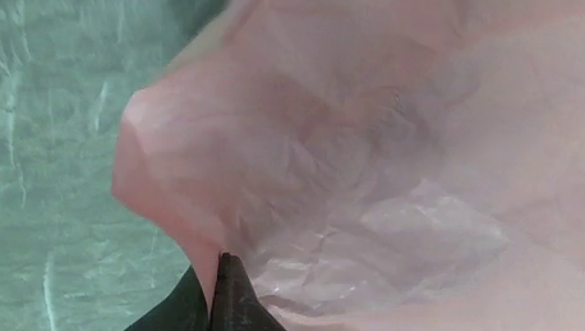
Report the depth value at point (461, 10). Give it in m.
~0.144 metres
Report the depth value at point (134, 293). Give it in m.
~0.223 metres
Report the depth value at point (84, 27). Give it in m.
~0.145 metres
